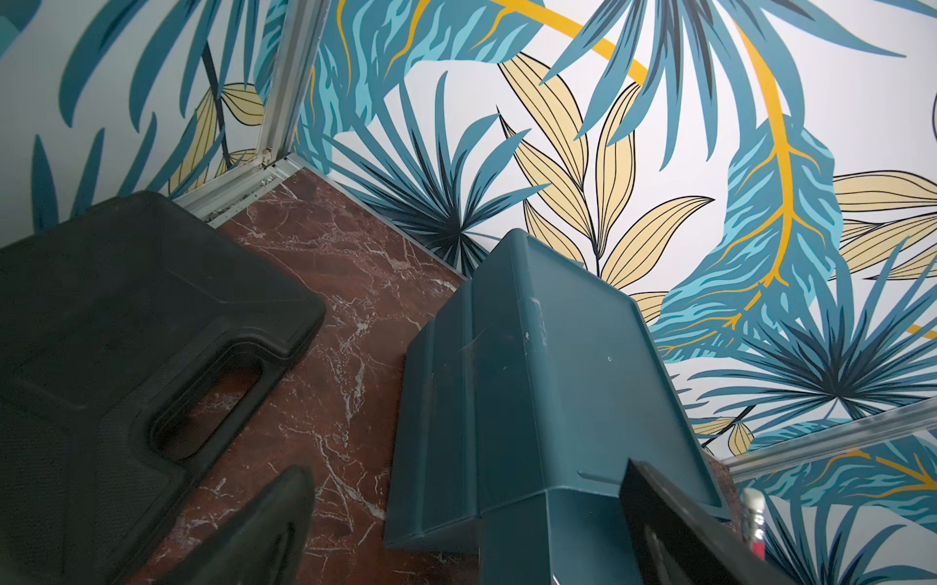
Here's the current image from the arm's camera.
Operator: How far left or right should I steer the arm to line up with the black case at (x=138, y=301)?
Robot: 9.5 in to the left.
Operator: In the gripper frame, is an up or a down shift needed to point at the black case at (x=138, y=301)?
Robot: Down.
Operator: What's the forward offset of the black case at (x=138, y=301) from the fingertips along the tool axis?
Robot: Approx. 5.9 in.
